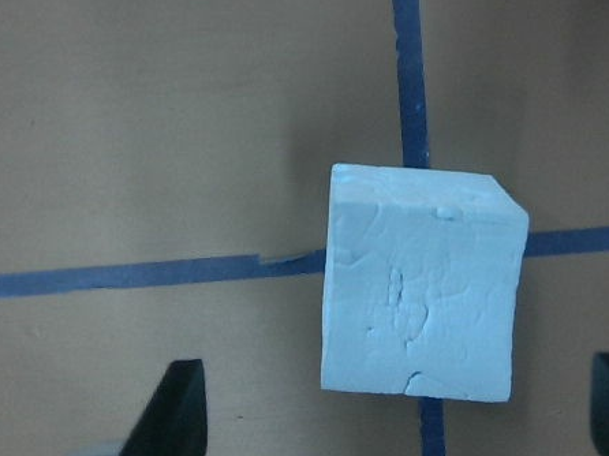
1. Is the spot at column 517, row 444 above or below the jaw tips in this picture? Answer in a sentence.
In the picture, the spot at column 517, row 444 is below the jaw tips.
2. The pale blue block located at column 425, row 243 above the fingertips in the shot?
Yes.
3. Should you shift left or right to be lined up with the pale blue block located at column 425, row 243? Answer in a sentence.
The pale blue block located at column 425, row 243 is positioned to the gripper's right.
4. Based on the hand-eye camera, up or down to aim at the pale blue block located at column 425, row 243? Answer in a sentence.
To be aimed dead at the pale blue block located at column 425, row 243, I should move in my camera view up.
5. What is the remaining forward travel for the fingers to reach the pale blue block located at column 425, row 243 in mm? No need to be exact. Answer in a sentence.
The axial distance from the jaws to the pale blue block located at column 425, row 243 is 30 mm.
